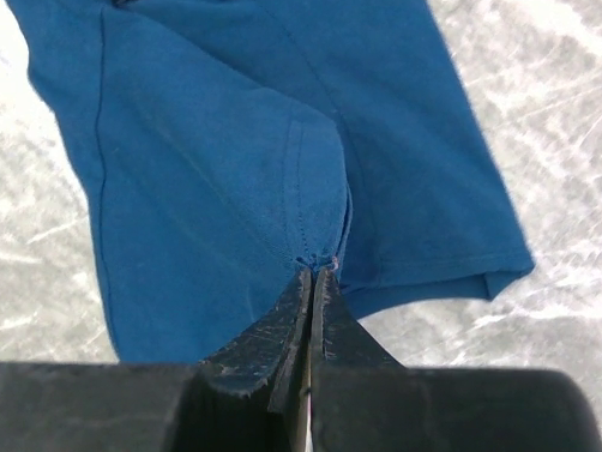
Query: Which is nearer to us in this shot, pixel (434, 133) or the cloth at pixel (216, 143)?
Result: The cloth at pixel (216, 143).
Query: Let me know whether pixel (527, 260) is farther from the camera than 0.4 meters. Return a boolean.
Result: False
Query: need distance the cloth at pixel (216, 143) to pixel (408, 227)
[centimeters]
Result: 13.7 centimeters.
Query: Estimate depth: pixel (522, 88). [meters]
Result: 0.290 meters.
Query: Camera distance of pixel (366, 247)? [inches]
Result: 11.5 inches.
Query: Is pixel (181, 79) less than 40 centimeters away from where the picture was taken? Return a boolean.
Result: True
